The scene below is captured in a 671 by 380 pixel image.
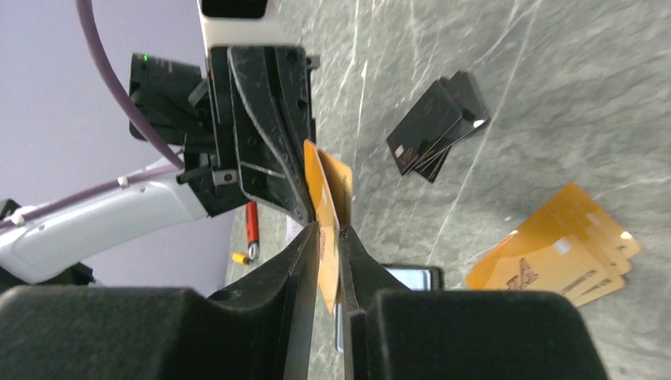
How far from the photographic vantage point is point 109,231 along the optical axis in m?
0.327

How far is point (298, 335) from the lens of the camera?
0.079 meters

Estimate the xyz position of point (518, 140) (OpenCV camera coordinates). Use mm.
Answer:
(131, -35, 253)

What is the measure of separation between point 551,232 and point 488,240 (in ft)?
0.158

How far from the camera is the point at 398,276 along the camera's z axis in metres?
0.328

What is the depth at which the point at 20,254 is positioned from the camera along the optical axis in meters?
0.305

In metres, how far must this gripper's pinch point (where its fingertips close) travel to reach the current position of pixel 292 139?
0.083

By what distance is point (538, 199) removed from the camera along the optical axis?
235mm

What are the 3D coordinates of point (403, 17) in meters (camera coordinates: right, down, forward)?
(0.071, -0.193, 0.388)

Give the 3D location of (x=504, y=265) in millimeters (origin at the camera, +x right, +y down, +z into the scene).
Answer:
(118, 56, 248)

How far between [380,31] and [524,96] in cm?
22.8

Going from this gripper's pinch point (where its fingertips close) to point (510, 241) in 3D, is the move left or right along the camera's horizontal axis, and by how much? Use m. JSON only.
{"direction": "right", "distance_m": 0.128}

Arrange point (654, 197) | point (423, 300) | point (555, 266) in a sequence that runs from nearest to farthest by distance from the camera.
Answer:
point (423, 300) < point (654, 197) < point (555, 266)

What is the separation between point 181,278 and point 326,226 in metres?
0.791

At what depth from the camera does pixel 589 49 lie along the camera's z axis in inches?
8.67

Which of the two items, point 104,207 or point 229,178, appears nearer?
point 229,178

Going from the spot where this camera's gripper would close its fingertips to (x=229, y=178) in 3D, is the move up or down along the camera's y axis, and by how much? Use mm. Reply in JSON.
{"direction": "up", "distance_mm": 26}

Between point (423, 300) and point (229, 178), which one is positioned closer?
point (423, 300)

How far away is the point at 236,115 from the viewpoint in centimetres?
22.7

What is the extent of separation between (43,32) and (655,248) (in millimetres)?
960

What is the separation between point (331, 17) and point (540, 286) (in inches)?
19.12

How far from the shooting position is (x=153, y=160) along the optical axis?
30.66 inches

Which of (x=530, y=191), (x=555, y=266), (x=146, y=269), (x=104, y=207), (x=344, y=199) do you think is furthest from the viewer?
(x=146, y=269)

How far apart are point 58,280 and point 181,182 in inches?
7.41

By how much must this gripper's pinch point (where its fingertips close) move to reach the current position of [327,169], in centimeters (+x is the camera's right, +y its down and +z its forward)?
(-0.1, -2.7, 1.3)

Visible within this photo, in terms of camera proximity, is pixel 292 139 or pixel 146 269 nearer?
pixel 292 139

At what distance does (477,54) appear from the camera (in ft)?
0.968
